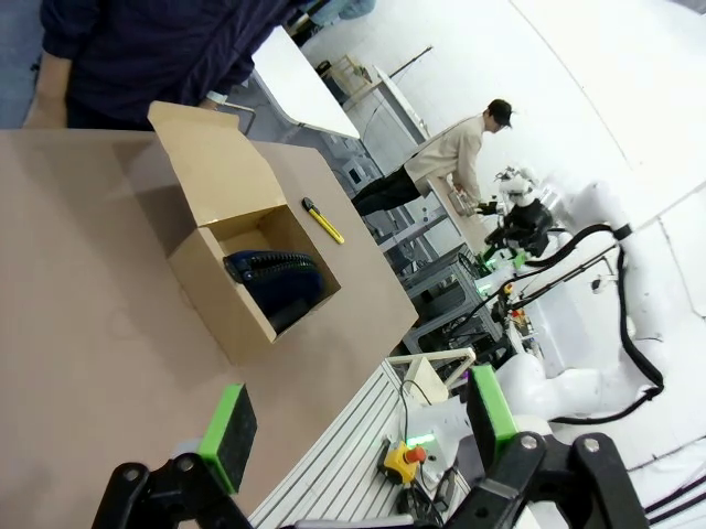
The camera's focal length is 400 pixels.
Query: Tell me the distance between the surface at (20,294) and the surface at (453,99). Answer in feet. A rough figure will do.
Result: 14 ft
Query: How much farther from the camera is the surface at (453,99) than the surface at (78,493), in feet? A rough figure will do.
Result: 12 ft
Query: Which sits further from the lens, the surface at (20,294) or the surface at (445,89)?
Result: the surface at (445,89)
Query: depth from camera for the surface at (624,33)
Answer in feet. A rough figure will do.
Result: 10 ft
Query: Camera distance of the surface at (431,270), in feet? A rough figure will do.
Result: 10 ft
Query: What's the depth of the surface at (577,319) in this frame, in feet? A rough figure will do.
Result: 8 ft
